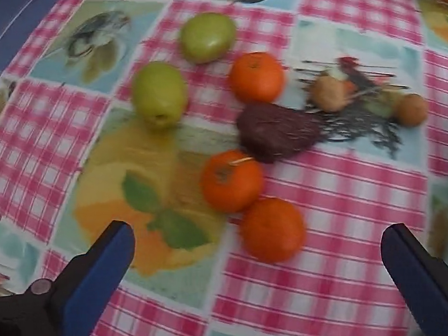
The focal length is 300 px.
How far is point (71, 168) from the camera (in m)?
0.186
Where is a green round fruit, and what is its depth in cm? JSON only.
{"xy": [208, 34], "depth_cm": 20.4}
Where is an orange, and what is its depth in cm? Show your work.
Pixel: (273, 229)
Edge pixels: (249, 253), (296, 207)
Span in pixels = √((296 - 249)² + (253 - 207)²) = 66 px
True span ≈ 3.4 cm
Depth = focal length · true span / span in pixels = 300 · 3.4 / 66 = 15.5 cm
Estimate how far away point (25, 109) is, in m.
0.210
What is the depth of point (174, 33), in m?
0.244
